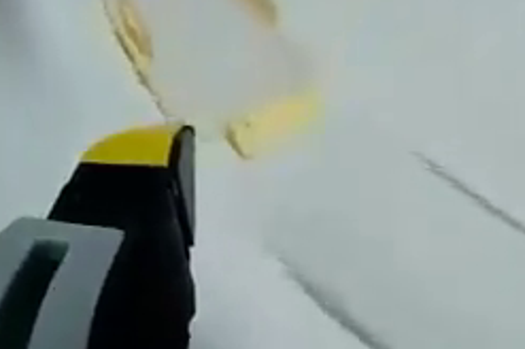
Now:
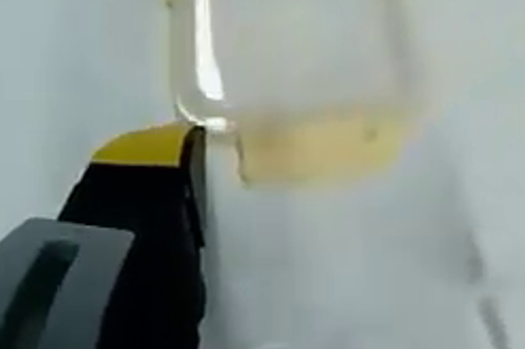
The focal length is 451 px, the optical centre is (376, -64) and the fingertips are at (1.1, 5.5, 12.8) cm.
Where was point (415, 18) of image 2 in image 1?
[296, 36]
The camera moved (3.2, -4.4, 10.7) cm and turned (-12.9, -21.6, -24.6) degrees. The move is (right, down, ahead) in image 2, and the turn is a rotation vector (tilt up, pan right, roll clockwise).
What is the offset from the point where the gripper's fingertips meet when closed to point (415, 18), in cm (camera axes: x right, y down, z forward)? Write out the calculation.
Match in image 1: (296, 36)
Lens distortion: small
Without the rotation = (296, 36) rotated by (12.9, 21.6, 24.6) degrees = (451, -71)
Disparity in y = -71 − 18 = -89 px
Pixels from centre = -71 − (-64) = -7 px
Depth = (focal length × move down − pixels from centre × move ahead) / disparity = (451 × (-4.4) − (-7) × 10.7) / (-89) = (-1984.4 − (-74.9)) / (-89) = -1909.5 / (-89) = 21.5 cm
Right of the camera = (x − centre x) × depth / focal length = (415 − 376) × 21.5 / 451 = 1.9 cm
Down from the camera = (y − centre y) × depth / focal length = (18 − (-64)) × 21.5 / 451 = 3.9 cm
From the fingertips = (right, down, depth) − fingertips = (1.9, 3.9, 21.5) − (1.1, 5.5, 12.8) = (0.8, -1.6, 8.7) cm
Between the fingers? no
